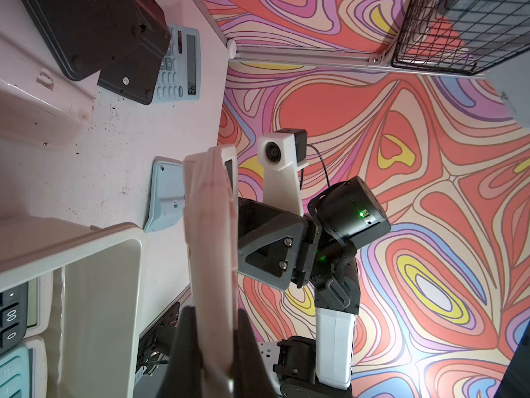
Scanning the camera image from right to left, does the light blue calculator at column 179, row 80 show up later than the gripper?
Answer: yes
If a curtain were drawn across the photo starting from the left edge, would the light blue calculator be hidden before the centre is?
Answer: yes
